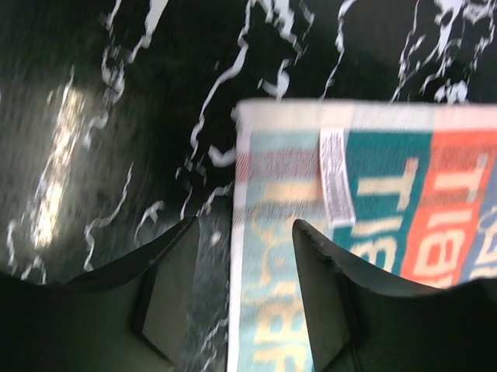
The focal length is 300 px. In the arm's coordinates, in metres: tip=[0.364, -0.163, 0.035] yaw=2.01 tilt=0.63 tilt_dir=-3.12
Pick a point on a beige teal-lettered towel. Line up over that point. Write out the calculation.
Beige teal-lettered towel: at (396, 180)
Spot straight below the gripper: (233, 209)
Gap right in the picture ≈ 0.108 m
Gap up in the picture ≈ 0.011 m
Picture right, in the arm's axes = (cos(yaw), sin(yaw)) = (cos(2.01), sin(2.01)) = (-0.425, 0.905)
Picture up, in the arm's axes = (-sin(yaw), cos(yaw)) = (-0.905, -0.425)
Move = gap right · picture right + gap up · picture up = 0.108 · (-0.425, 0.905) + 0.011 · (-0.905, -0.425) = (-0.056, 0.093) m
Goal = tip + move = (0.364, -0.163) + (-0.056, 0.093) = (0.308, -0.070) m
Distance to move = √((-0.056)² + 0.093²) = 0.109 m
Lined up to begin with (within 0.02 m)? 0.109 ≥ 0.02, so no
